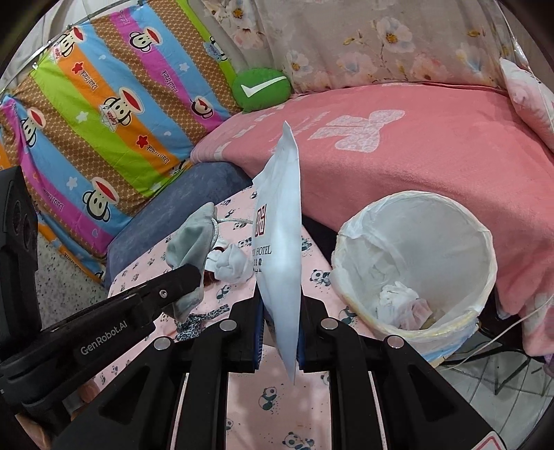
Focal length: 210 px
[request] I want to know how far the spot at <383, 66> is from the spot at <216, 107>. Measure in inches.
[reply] That's roughly 35.8 inches.
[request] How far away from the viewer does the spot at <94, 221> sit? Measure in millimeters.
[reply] I'd estimate 752 millimeters.
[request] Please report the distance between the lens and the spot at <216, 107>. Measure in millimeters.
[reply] 1049 millimeters.
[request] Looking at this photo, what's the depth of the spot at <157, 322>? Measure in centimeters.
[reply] It's 36.1 centimeters away.
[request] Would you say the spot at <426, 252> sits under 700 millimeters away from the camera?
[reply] yes
